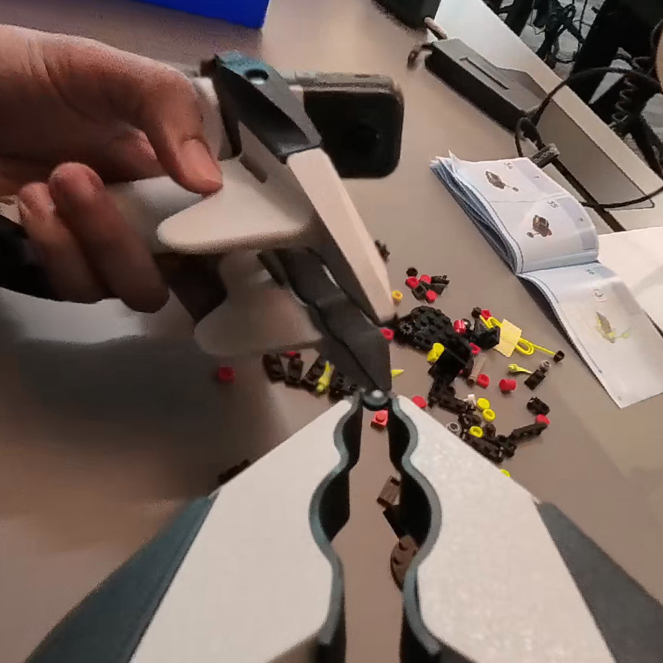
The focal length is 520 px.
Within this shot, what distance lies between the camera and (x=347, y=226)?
0.17m

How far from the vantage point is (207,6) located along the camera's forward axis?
1.753 feet

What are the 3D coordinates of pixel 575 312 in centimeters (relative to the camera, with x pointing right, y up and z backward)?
(18.8, 1.0, -39.7)

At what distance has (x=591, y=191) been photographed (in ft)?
1.85

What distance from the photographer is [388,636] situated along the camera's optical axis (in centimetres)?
20.2

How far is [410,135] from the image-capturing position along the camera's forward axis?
1.702ft

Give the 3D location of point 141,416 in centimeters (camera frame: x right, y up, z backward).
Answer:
(-8.7, -4.3, -24.9)

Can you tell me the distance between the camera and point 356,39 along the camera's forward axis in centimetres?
62.3

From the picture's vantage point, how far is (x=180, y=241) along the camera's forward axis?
0.17 metres

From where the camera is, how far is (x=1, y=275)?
0.22 m

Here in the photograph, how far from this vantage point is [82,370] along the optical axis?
258 millimetres
